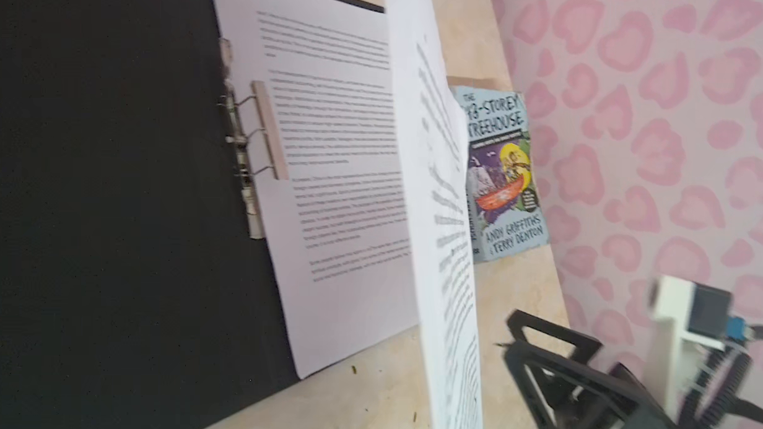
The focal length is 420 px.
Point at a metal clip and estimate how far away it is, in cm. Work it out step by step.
Pixel: (249, 195)
Endpoints: (220, 53), (255, 238)
Apparent size = √((255 − 220)² + (238 − 53)²) = 188 px
Real size ≈ 12.9 cm
Distance = focal length × real size ÷ apparent size = 420 × 12.9 ÷ 188 = 28.8 cm
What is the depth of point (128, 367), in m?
0.237
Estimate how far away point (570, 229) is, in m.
0.683
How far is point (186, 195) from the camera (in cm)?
27.3
